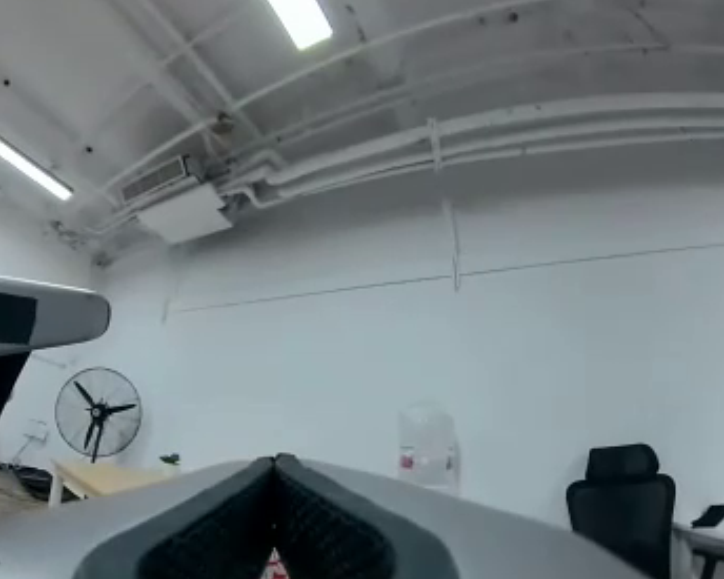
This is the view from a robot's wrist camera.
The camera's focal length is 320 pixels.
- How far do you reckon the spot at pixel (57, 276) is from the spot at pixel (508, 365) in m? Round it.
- 4.6 metres.
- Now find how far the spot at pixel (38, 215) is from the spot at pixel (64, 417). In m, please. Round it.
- 2.6 metres.
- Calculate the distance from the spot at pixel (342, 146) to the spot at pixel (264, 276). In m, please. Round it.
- 1.3 metres.
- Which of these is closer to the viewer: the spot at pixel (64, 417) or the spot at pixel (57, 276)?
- The spot at pixel (64, 417).
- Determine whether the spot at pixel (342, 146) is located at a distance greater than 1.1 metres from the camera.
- Yep.
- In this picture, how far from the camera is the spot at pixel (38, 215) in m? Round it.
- 2.5 metres.
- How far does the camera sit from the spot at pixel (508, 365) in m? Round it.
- 1.6 metres.
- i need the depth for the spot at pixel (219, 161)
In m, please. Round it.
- 2.3 metres.
